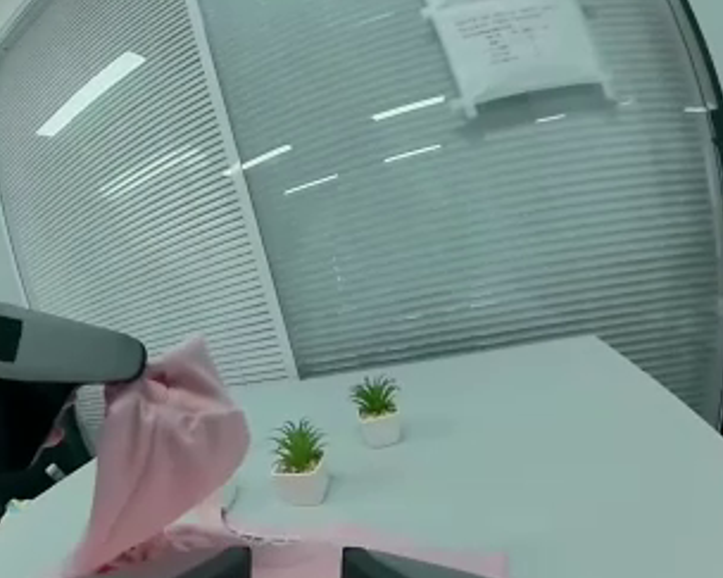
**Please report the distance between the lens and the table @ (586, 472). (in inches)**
I'd say 11.7 inches.

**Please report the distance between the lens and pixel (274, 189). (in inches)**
I'd say 34.1 inches.

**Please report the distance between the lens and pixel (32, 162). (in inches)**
I'd say 39.9 inches.

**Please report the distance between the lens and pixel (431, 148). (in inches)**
I'd say 31.2 inches.

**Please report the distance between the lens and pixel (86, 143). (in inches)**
I'd say 37.5 inches.

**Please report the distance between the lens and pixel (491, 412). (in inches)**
I'd say 18.4 inches.

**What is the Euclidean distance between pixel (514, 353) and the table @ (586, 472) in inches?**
Roughly 15.6 inches.

